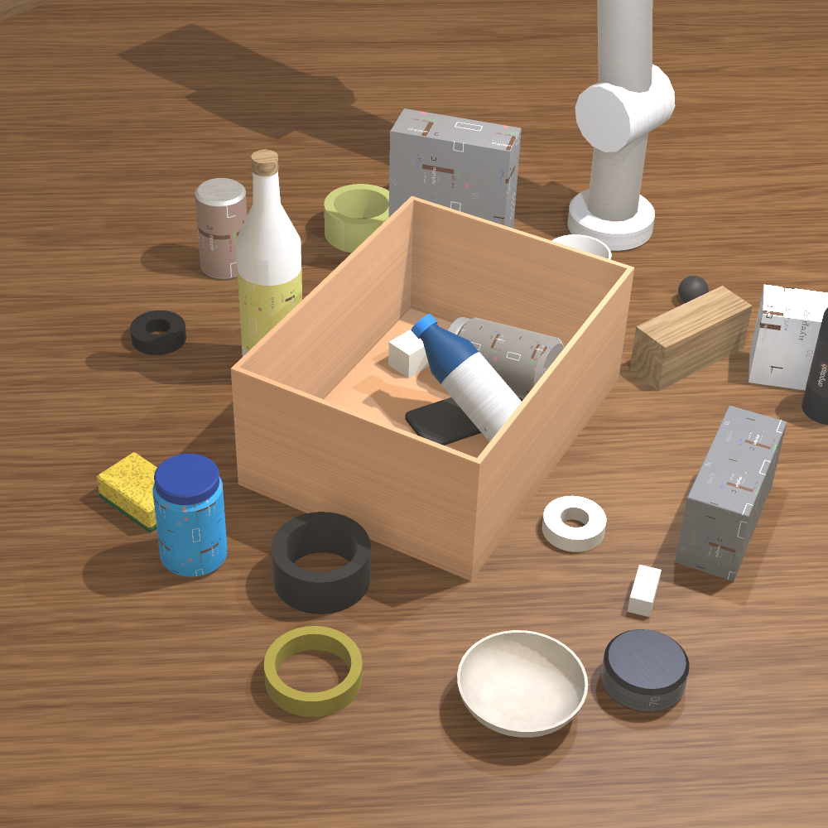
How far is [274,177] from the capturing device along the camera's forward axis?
5.763ft

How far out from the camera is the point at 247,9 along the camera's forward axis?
2.694 m

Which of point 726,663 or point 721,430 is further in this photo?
point 721,430

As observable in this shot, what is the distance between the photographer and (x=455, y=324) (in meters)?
1.886

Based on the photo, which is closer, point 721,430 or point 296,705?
point 296,705

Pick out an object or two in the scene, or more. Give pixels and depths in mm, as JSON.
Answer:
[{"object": "box", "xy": [729, 493], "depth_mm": 1642}, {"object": "block", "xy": [407, 354], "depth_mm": 1906}]

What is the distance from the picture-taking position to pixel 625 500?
1.773 metres

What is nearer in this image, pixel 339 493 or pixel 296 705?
pixel 296 705

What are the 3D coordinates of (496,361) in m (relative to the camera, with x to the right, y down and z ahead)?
(0.098, -0.062, 1.843)

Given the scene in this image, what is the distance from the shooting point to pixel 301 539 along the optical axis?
1674 millimetres

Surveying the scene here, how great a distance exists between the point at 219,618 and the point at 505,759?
1.110 feet

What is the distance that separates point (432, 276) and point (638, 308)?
0.284 m

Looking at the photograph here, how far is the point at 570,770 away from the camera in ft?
4.872

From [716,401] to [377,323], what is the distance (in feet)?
1.419

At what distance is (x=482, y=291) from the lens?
1.960 meters

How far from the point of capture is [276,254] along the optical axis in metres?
1.795

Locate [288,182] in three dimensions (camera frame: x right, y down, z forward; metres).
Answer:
(-0.183, -0.338, 2.271)

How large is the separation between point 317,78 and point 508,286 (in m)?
0.746
